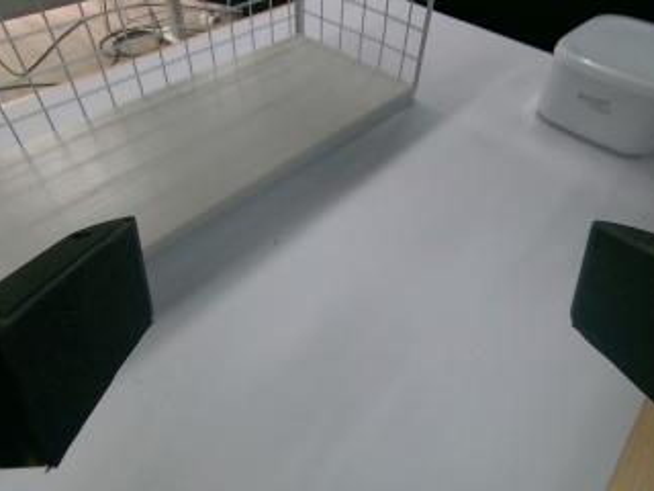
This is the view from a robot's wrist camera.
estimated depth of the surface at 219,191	0.301 m
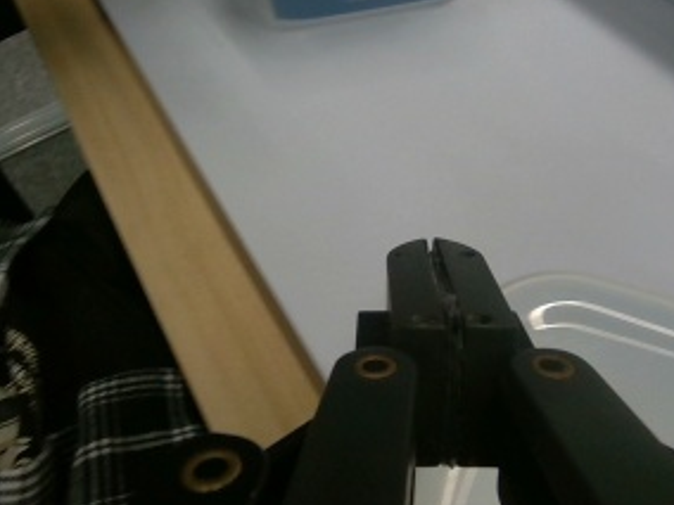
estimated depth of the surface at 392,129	0.248 m
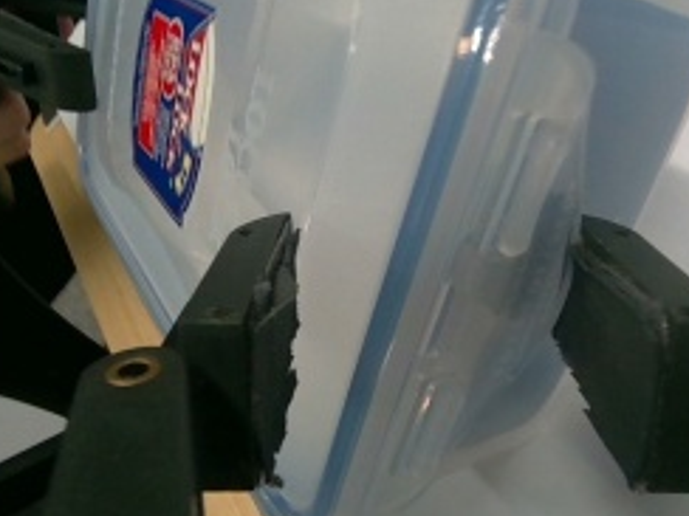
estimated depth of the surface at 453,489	0.162 m
